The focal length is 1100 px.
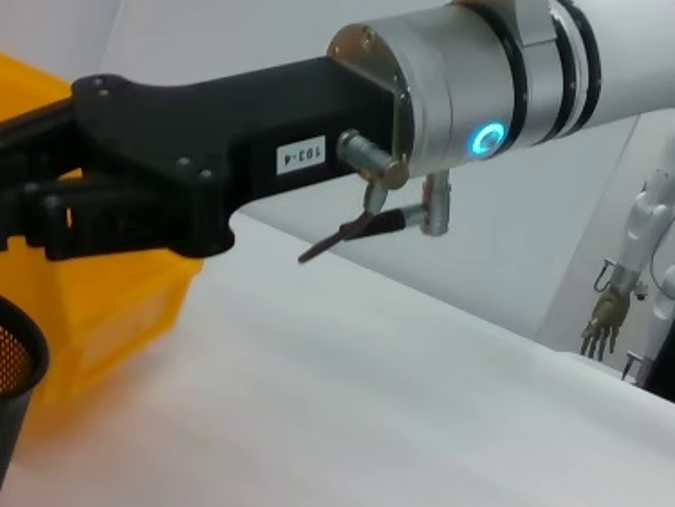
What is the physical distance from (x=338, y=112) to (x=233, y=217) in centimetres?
51.7

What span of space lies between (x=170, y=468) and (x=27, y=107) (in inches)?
7.92

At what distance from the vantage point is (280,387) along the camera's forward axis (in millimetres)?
610

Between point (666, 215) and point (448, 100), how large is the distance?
2.064m

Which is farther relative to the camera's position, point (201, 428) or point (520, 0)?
point (201, 428)

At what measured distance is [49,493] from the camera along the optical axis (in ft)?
1.461

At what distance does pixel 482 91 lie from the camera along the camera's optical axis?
357mm

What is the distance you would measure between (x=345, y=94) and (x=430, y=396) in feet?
1.176

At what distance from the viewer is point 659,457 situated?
28.39 inches

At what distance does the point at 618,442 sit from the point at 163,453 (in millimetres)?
336

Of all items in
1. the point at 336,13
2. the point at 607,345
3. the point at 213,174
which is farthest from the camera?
the point at 607,345

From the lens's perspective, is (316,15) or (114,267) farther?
(316,15)

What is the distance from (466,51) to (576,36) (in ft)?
0.149

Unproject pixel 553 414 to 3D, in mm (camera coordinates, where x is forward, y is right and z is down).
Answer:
(721, 140, 104)

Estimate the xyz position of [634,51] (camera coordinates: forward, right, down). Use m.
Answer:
(0.390, 0.105, -0.072)

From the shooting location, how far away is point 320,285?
77.8 centimetres

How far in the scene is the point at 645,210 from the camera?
232.9 centimetres

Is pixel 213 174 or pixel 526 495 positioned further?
pixel 526 495

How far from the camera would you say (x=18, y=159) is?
0.319 meters

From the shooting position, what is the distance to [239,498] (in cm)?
49.2

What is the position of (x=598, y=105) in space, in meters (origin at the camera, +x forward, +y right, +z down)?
(0.391, 0.093, -0.053)

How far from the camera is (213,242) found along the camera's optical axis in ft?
1.044

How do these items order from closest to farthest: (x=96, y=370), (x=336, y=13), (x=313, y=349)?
(x=96, y=370) → (x=313, y=349) → (x=336, y=13)
